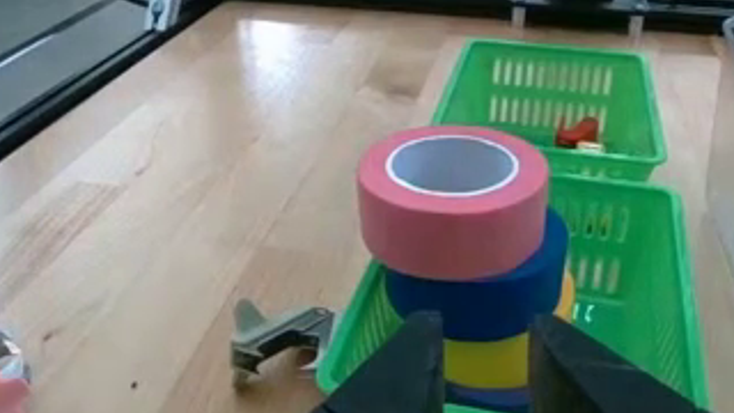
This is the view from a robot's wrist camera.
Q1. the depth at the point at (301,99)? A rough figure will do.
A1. 54 centimeters

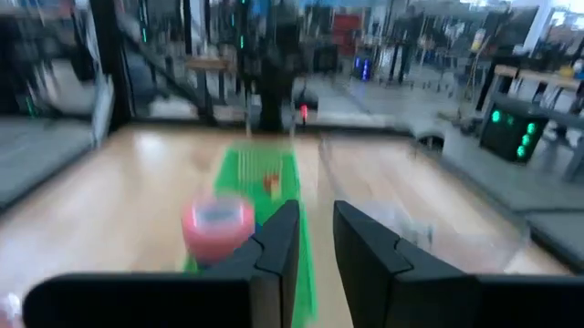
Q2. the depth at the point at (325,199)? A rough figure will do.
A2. 48 centimeters

